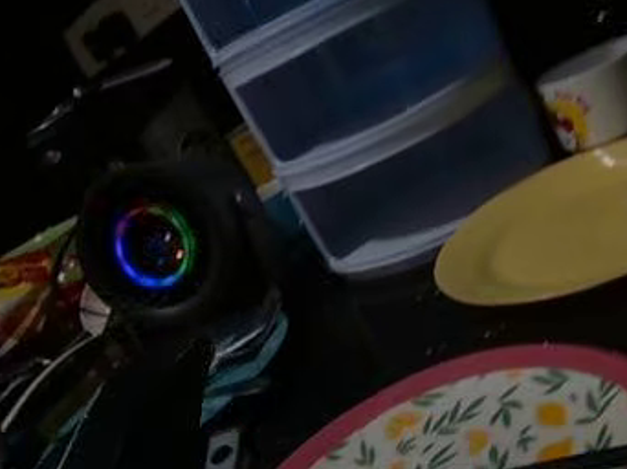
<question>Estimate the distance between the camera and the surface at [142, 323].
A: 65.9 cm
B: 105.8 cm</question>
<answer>A: 65.9 cm</answer>
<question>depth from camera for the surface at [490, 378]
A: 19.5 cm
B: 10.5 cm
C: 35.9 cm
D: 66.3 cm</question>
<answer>C: 35.9 cm</answer>
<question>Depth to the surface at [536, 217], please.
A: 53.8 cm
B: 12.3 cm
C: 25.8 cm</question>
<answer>A: 53.8 cm</answer>
